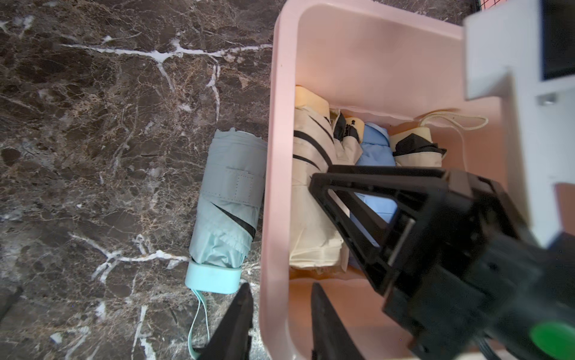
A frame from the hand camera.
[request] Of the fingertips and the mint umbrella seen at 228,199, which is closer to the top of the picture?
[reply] the mint umbrella seen at 228,199
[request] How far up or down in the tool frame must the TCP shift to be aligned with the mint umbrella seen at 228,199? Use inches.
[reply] 0.8 in down
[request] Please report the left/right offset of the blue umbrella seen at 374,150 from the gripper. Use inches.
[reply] 4.3 in right
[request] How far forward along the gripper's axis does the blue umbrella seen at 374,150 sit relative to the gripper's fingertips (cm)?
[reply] roughly 16.4 cm
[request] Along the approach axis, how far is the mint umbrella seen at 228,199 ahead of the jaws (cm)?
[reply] roughly 10.9 cm
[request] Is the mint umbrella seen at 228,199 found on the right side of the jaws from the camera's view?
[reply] no
